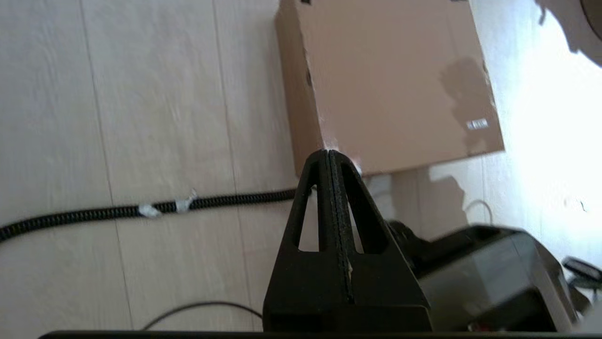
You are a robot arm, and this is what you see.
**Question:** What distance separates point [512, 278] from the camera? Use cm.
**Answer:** 42.9cm

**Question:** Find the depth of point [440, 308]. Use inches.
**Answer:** 15.3in

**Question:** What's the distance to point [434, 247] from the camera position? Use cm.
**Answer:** 44.4cm

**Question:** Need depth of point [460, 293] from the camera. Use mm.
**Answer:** 399mm

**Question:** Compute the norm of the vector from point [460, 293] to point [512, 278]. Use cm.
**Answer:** 9.5cm

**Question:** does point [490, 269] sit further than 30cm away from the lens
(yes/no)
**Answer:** yes

